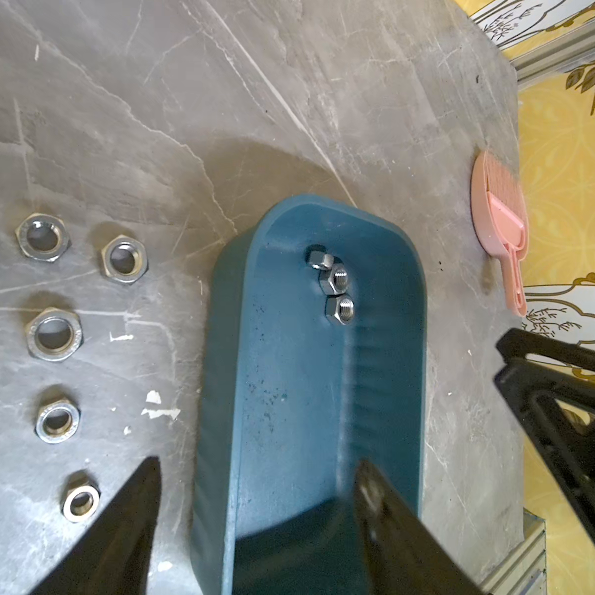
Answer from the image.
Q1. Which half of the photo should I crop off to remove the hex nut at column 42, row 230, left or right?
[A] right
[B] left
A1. B

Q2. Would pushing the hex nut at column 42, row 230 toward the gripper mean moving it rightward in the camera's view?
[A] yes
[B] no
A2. A

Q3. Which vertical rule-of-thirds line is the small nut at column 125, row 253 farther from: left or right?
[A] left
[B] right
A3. B

